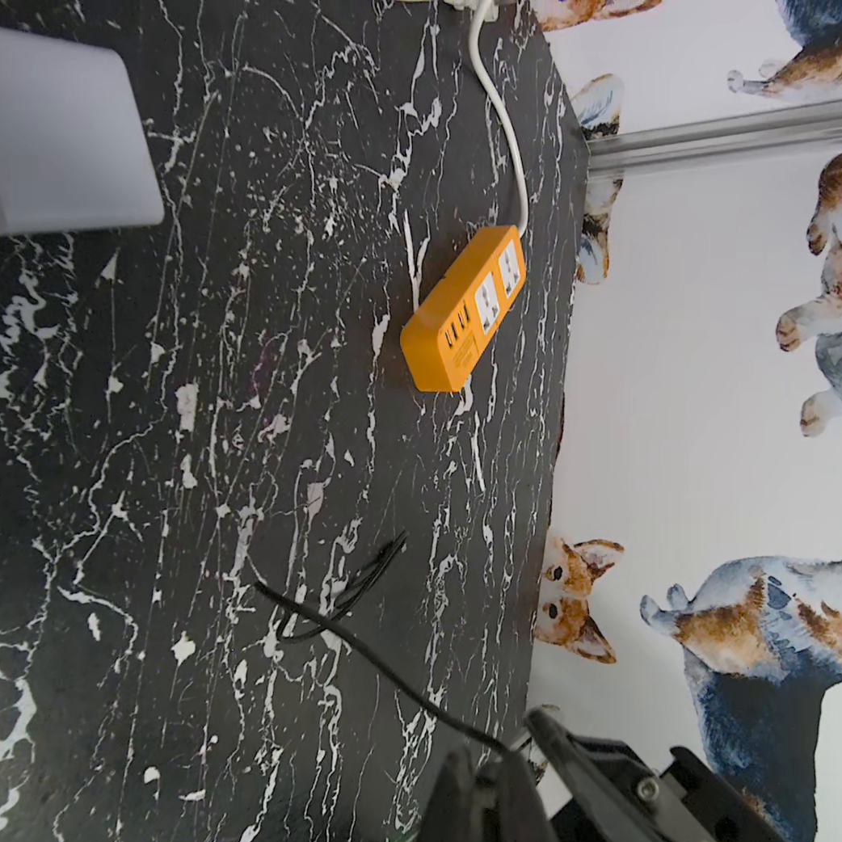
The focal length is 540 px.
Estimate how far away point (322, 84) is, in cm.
29.1
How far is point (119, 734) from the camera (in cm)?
22.6
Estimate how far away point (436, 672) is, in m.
0.468
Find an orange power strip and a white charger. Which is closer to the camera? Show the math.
Orange power strip: pixel (452, 328), depth: about 37.8 cm
White charger: pixel (27, 106), depth: about 15.8 cm
Depths: 15.8 < 37.8
Answer: white charger
